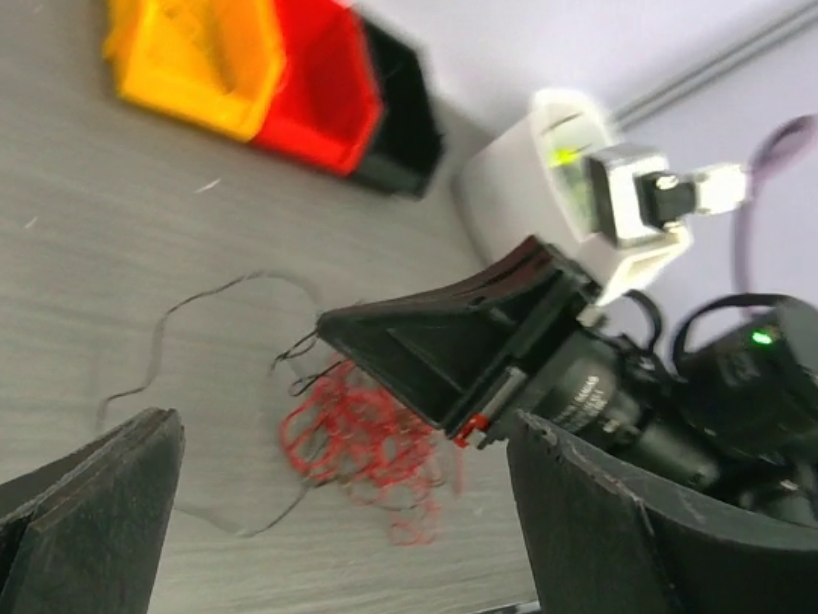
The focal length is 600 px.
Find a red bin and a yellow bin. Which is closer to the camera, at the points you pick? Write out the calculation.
Red bin: pixel (327, 106), depth ≈ 62.4 cm
Yellow bin: pixel (195, 56), depth ≈ 54.0 cm
Depths: 54.0 < 62.4
Closer: yellow bin
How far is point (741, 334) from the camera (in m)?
0.26
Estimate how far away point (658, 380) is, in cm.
29.0
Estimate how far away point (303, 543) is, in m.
0.46
